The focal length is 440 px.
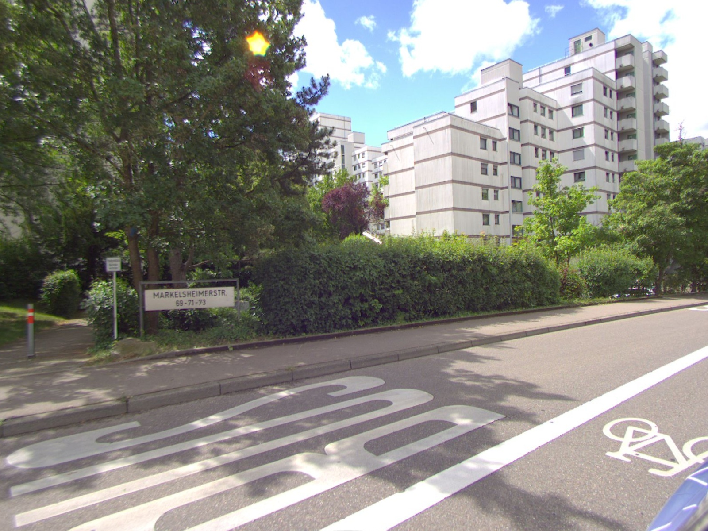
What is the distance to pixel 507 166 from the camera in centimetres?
5191

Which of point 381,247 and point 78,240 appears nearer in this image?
point 381,247

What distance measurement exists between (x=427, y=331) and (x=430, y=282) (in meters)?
1.80

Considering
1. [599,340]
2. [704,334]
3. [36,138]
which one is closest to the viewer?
[36,138]

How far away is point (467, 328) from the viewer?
32.1 feet

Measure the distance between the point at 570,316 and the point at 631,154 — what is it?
60772 millimetres

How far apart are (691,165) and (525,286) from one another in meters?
13.8

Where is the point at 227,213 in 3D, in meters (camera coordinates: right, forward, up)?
(-2.24, 7.77, 0.90)

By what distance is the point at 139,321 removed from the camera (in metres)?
8.52

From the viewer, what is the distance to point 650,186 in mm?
22663

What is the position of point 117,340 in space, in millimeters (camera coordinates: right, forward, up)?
(-3815, 7038, -1156)

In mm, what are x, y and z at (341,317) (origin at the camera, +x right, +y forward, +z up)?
(-250, 9149, -1051)

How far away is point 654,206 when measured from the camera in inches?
887

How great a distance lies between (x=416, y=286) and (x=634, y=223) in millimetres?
18780

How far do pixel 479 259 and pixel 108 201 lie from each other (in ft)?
31.0

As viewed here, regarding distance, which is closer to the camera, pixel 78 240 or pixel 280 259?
pixel 280 259

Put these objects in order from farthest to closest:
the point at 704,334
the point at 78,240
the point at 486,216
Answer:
the point at 486,216 > the point at 78,240 > the point at 704,334

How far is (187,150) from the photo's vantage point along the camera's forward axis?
6683 millimetres

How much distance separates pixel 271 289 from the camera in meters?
8.31

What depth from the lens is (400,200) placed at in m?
53.8

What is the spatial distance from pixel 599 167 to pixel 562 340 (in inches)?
2179

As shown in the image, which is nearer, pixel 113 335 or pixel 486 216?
pixel 113 335

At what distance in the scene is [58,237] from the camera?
22.7 meters
